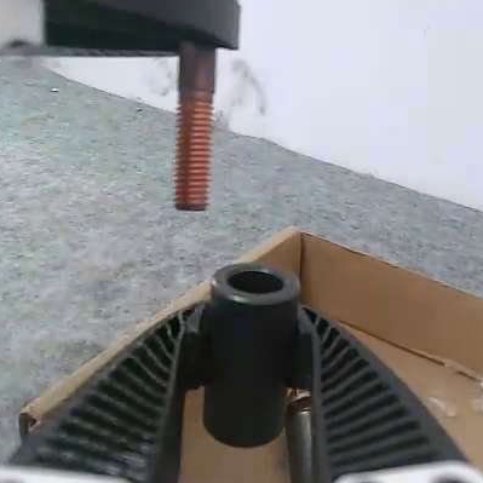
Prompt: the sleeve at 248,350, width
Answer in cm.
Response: 1.9

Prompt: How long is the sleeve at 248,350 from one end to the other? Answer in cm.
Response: 4.0

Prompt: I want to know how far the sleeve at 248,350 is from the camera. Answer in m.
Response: 0.112

